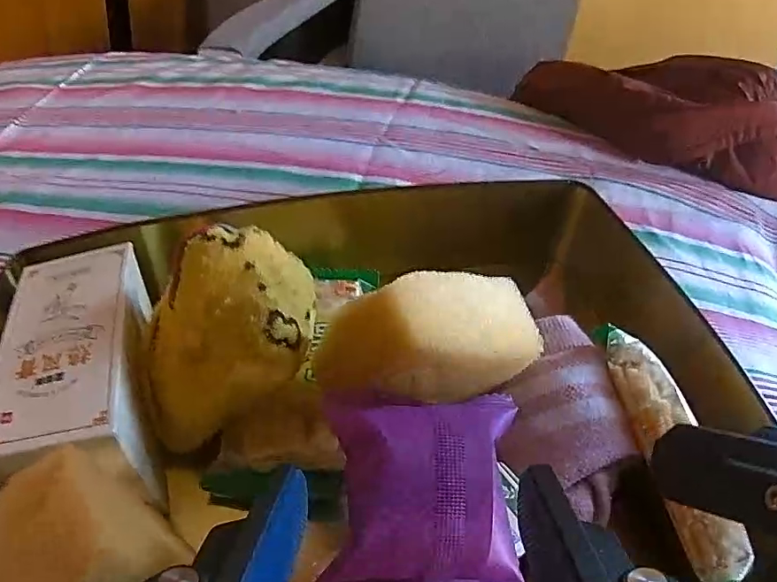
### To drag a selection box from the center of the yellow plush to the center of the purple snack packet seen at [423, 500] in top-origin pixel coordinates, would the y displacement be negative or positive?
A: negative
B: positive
B

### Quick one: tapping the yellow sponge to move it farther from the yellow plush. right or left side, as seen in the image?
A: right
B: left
B

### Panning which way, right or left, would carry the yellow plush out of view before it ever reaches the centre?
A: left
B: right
B

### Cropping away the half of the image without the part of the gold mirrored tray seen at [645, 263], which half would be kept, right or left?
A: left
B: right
B

